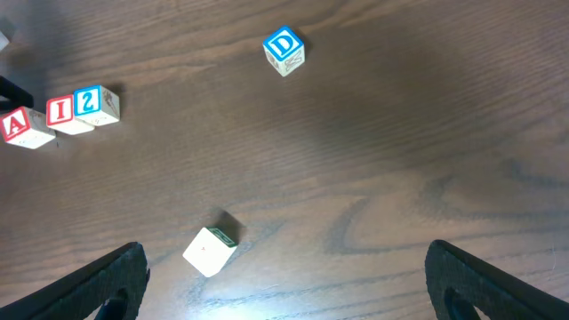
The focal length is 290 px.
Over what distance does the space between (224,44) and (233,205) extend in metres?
0.178

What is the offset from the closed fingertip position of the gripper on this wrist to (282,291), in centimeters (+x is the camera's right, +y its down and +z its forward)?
(0.1, 8.4, 16.4)

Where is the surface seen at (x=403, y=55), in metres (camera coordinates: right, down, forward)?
(0.123, -0.105, 0.291)

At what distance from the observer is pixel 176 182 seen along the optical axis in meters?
0.291

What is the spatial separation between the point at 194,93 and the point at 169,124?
4.2 centimetres

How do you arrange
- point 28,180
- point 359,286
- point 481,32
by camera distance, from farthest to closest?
point 28,180, point 481,32, point 359,286

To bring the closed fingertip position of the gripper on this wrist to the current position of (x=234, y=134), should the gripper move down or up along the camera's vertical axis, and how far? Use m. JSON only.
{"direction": "up", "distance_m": 0.059}

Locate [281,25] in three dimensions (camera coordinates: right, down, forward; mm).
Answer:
(0, -146, 315)

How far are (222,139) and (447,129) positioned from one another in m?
0.218

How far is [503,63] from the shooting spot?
27.7 centimetres

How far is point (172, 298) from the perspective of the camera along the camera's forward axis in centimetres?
26.8

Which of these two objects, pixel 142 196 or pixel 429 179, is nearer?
pixel 429 179

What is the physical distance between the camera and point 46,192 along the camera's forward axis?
0.307 metres

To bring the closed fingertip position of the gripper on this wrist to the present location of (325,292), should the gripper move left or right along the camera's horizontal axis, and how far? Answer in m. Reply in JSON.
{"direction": "right", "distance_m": 0.039}

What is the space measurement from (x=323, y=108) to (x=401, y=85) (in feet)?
0.263

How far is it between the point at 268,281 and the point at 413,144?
18.6 cm

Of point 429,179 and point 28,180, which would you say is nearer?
point 429,179

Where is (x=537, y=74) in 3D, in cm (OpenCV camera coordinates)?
(24.3, -8.0, 27.1)

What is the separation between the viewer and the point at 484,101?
10.69 inches

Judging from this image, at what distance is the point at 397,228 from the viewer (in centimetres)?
25.8

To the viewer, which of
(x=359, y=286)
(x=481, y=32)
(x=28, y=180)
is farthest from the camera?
(x=28, y=180)

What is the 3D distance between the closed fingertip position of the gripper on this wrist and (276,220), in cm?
17.9

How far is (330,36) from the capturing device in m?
0.305

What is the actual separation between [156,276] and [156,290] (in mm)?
12

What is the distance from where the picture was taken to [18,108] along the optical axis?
0.953 feet

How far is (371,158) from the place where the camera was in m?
0.273
